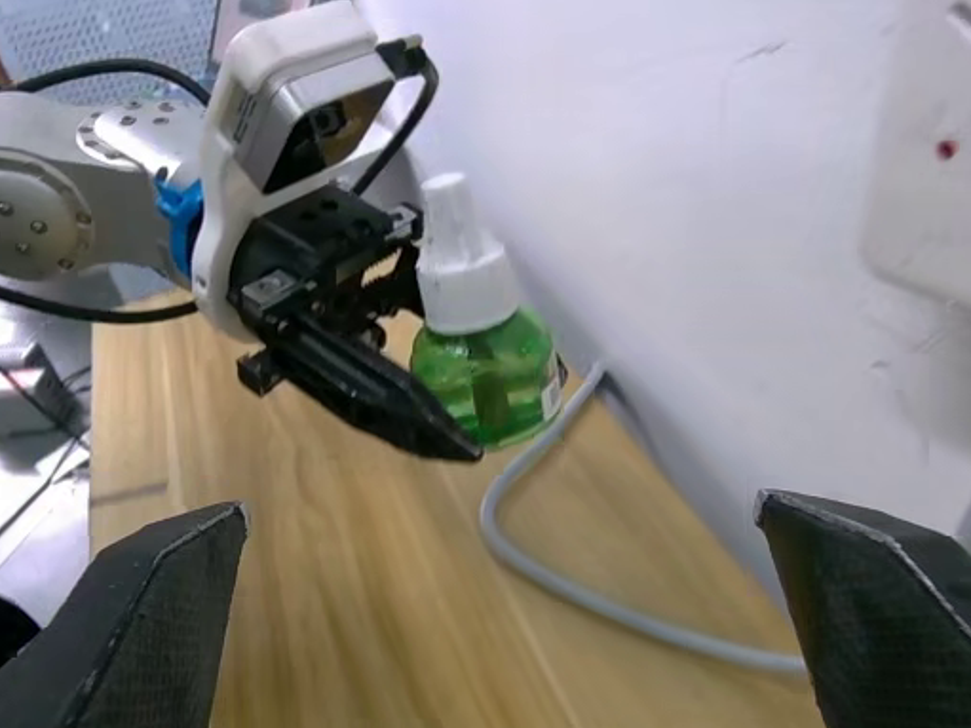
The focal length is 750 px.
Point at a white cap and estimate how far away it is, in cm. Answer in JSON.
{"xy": [466, 274], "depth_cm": 20.3}
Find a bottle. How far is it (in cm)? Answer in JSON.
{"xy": [483, 358], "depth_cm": 21.3}
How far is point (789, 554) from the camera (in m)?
0.095
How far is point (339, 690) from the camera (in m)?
0.325
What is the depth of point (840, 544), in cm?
8.4
